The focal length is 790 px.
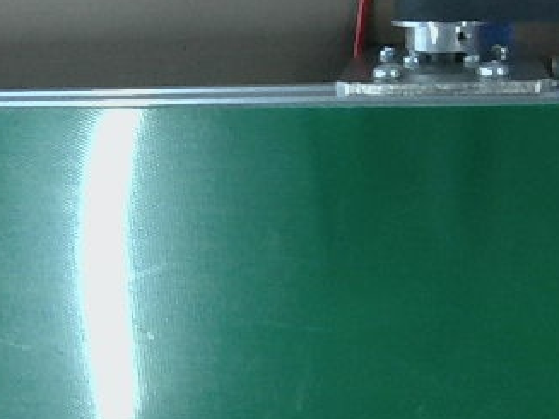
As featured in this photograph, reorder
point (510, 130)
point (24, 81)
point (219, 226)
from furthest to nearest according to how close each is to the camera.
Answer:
point (24, 81) → point (219, 226) → point (510, 130)

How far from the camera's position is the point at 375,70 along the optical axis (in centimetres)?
19.1

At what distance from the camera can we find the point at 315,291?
0.201m

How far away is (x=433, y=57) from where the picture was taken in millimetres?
209

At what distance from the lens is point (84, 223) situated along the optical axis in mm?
208

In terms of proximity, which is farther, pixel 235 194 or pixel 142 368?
pixel 142 368

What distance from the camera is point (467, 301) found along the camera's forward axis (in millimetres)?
194

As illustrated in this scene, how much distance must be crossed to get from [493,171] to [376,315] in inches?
1.82

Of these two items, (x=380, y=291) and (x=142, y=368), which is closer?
(x=380, y=291)

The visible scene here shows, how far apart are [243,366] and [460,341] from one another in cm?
5.6

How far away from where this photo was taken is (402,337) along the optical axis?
0.658 feet

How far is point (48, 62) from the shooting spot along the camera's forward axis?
0.895 feet

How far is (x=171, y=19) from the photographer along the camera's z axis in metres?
0.260

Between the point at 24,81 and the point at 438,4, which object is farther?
the point at 24,81

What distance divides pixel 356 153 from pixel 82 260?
7.9 centimetres

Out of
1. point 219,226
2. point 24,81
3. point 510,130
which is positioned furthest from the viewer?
point 24,81

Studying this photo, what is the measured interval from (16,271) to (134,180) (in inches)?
1.77

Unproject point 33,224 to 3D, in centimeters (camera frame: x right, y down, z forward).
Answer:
(-6.6, 0.4, 21.1)

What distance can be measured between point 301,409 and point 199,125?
0.080m

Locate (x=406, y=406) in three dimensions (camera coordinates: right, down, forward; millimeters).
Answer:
(32, 50, 206)

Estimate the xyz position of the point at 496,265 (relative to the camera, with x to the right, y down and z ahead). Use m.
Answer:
(0.051, 0.013, 0.190)

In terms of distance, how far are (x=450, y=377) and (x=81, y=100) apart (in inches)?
4.58

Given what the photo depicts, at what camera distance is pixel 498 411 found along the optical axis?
20.2cm
